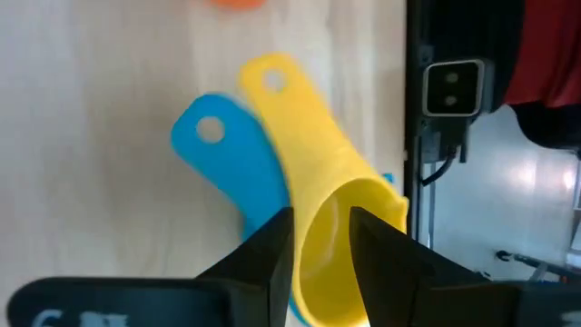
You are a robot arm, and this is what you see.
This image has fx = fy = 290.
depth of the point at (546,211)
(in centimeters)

Approx. 297.2cm.

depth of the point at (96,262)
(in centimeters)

Approx. 12.4cm.

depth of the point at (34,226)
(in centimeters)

Approx. 11.0cm.

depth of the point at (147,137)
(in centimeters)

Approx. 13.1cm.

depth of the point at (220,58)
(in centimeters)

Approx. 14.8cm.

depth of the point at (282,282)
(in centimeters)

Approx. 7.6cm.

